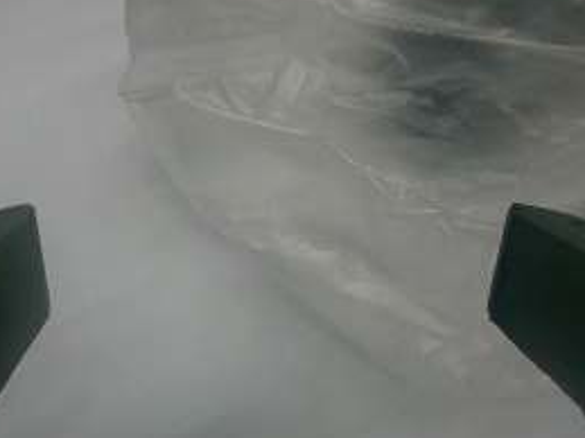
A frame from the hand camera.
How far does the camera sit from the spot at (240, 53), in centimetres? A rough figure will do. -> Maybe 15cm.
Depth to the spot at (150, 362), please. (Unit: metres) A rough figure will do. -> Approximately 0.13m.
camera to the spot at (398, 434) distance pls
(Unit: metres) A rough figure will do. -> The camera is 0.12m from the spot at (398, 434).
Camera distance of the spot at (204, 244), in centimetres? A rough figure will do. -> That's 16cm.
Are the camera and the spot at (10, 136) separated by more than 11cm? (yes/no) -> yes
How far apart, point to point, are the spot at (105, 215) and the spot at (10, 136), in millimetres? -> Around 67mm, point to point.
